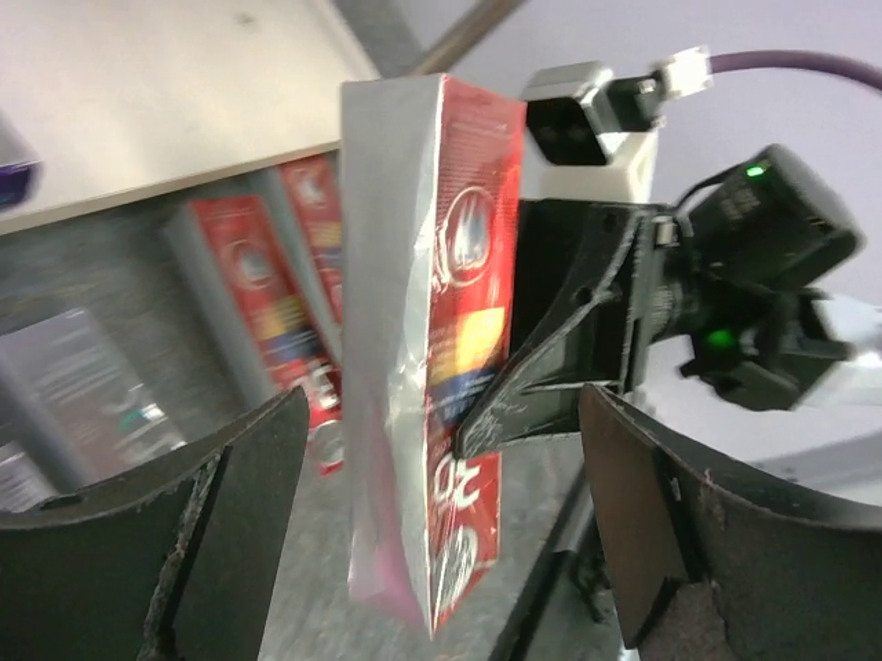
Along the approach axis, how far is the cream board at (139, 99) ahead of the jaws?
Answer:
Around 223 mm
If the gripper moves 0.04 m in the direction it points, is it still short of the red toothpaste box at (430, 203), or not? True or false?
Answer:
True
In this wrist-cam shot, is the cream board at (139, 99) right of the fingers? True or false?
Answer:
False
